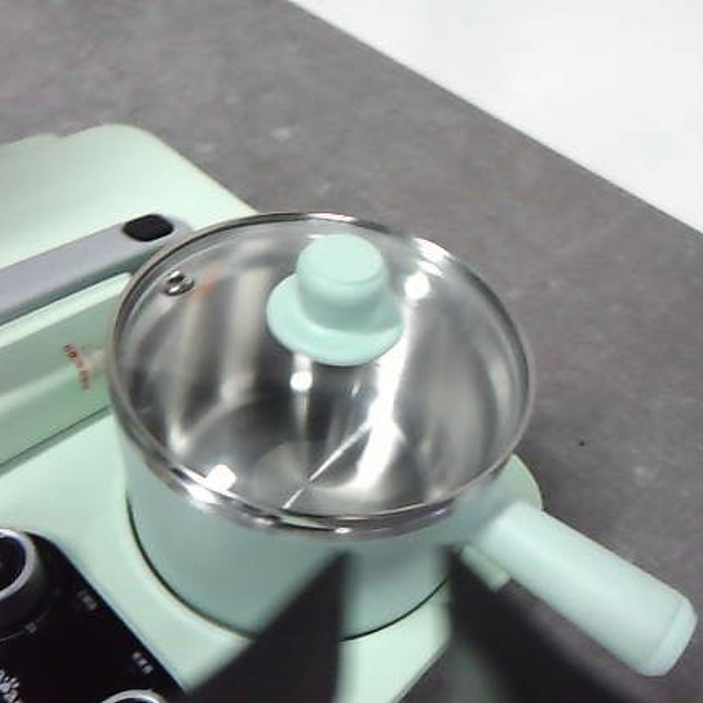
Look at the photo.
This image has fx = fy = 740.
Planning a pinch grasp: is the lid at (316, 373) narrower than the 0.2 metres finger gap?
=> Yes
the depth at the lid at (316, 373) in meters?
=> 0.259 metres
